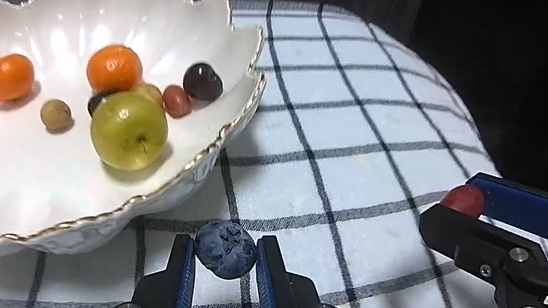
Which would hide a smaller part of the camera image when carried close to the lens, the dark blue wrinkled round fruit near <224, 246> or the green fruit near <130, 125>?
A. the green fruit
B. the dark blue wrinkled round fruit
B
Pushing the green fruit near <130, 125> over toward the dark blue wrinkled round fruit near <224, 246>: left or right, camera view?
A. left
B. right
B
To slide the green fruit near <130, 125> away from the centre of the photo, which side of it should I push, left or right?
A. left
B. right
B
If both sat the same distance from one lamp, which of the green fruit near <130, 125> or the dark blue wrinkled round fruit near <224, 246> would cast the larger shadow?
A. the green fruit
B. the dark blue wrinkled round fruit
A
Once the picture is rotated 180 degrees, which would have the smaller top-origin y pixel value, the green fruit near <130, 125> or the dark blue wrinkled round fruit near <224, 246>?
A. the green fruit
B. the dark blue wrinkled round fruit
B
